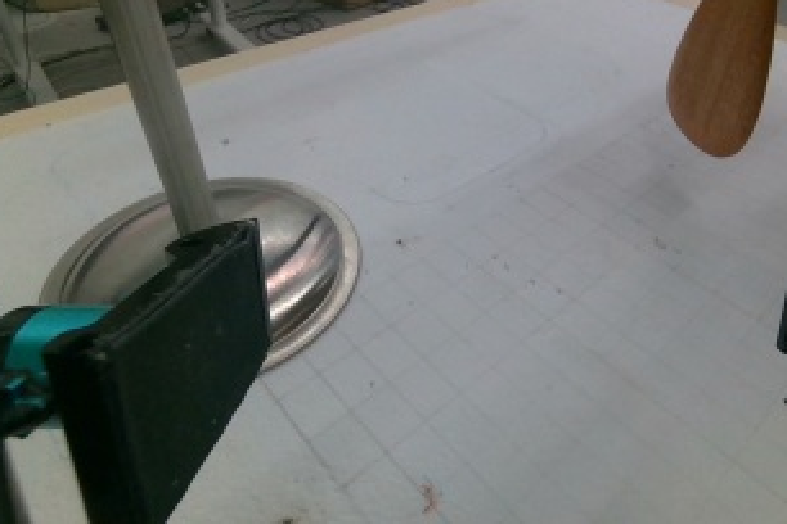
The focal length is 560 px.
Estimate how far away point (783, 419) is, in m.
0.23
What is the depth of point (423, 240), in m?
0.31
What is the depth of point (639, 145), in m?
0.40
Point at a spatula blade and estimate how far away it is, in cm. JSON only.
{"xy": [723, 55], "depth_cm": 28.4}
